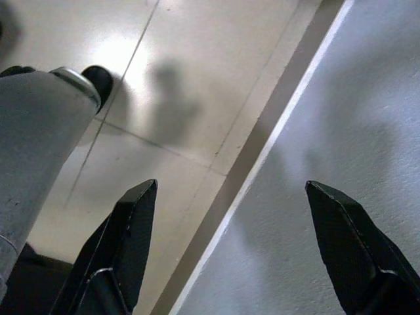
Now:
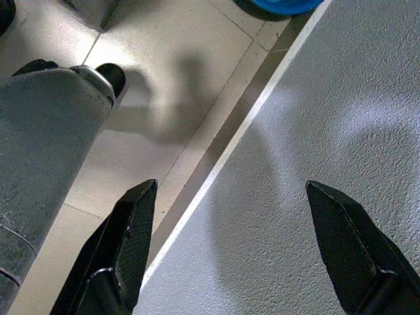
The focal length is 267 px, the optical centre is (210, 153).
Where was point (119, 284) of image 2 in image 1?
on the gripper
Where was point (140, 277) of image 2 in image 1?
on the gripper
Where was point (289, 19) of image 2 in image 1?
out of view
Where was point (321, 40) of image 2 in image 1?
out of view
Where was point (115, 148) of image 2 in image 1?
[183, 82]
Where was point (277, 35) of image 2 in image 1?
out of view
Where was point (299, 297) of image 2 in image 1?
out of view
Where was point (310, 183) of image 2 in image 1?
on the gripper
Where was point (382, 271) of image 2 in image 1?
on the gripper
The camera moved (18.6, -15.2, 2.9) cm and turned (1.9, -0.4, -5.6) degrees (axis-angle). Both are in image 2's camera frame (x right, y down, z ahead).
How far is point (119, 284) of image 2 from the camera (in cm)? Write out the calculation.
Same point in image 1: it moves with the camera, so can't triangulate
Estimated depth ≈ 7.0 cm
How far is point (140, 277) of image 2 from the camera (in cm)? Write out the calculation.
Same point in image 1: it moves with the camera, so can't triangulate
Estimated depth ≈ 8.5 cm
